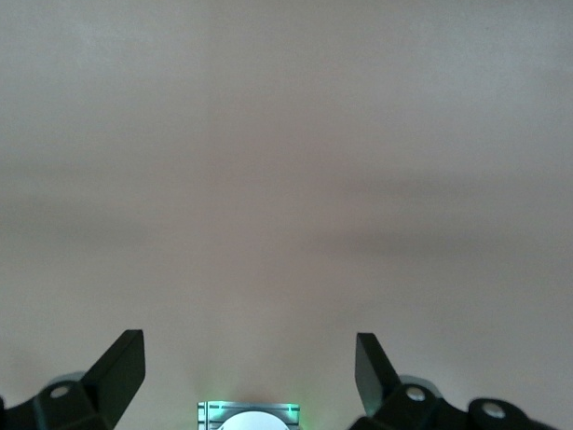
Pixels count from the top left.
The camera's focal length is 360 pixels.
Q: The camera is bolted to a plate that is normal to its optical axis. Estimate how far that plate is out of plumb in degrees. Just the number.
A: 71
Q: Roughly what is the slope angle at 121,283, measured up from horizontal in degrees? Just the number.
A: 0
